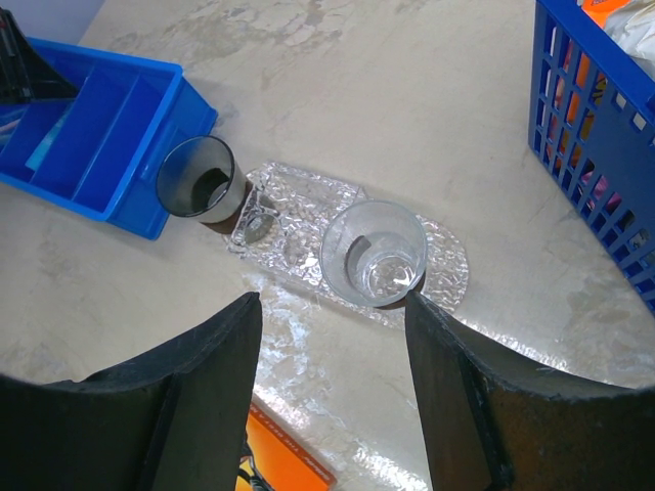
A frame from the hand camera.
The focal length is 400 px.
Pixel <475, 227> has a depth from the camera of 39.8 centimeters.
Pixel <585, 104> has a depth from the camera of 26.1 centimeters.
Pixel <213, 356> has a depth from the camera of 9.0 centimeters.
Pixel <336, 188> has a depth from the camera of 35.4 centimeters.
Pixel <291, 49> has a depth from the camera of 52.7 centimeters.
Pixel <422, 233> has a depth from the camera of 29.8 centimeters.
